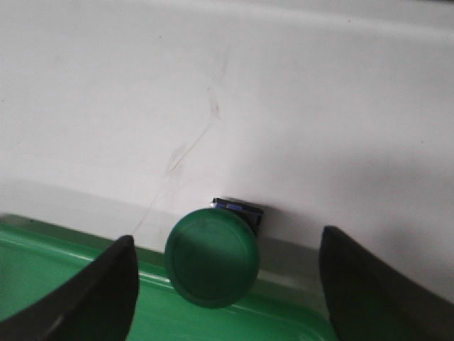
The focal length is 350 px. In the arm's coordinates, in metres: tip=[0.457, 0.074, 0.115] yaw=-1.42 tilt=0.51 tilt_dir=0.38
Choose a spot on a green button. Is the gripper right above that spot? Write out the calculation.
Green button: at (211, 252)
Spot straight below the gripper: (240, 251)
Gap right in the image ≈ -0.011 m
Gap up in the image ≈ 0.000 m
Image right, in the arm's axes = (cos(yaw), sin(yaw)) = (cos(-1.42), sin(-1.42)) = (0.150, -0.989)
Image up, in the arm's axes = (-sin(yaw), cos(yaw)) = (0.989, 0.150)
Move = gap right · image right + gap up · image up = -0.011 · (0.150, -0.989) + 0.000 · (0.989, 0.150) = (-0.002, 0.011) m
Target = tip + move = (0.457, 0.074) + (-0.002, 0.011) = (0.455, 0.085) m
Distance to move = √((-0.002)² + 0.011²) = 0.011 m
Lined up (within 0.02 m)? 0.011 < 0.02, so yes
